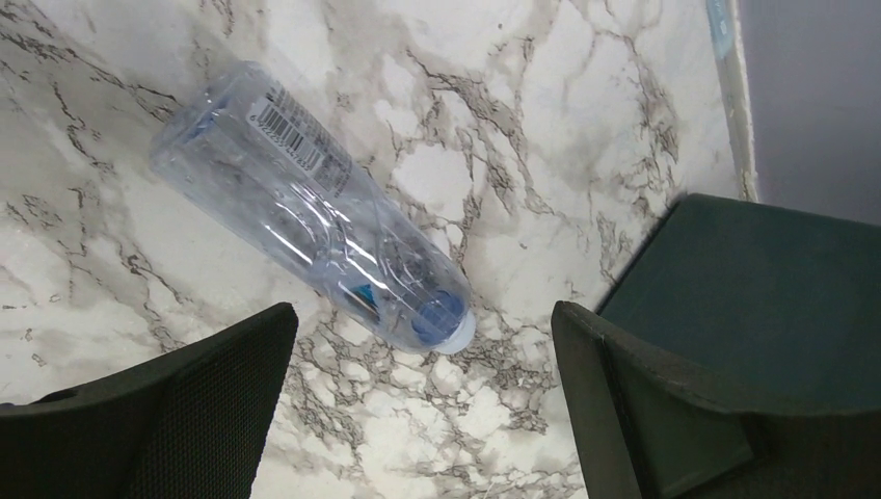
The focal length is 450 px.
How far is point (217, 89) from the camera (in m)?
0.181
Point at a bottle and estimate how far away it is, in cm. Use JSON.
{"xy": [248, 156], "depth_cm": 15.7}
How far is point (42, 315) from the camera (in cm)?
18.1
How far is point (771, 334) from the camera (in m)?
0.304
